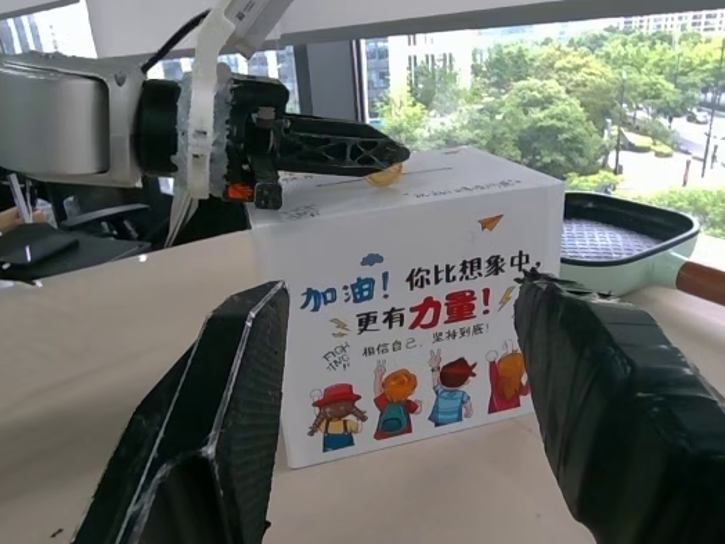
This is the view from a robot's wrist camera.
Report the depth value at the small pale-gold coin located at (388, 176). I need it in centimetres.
Around 30.3 cm.

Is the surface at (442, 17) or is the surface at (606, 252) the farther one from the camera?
The surface at (442, 17).

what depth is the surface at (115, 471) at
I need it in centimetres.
Around 6.1 cm.

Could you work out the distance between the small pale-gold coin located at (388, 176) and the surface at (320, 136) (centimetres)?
Around 4.4 cm.

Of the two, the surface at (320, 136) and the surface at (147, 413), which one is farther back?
The surface at (320, 136).

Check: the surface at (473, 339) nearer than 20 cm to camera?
No.

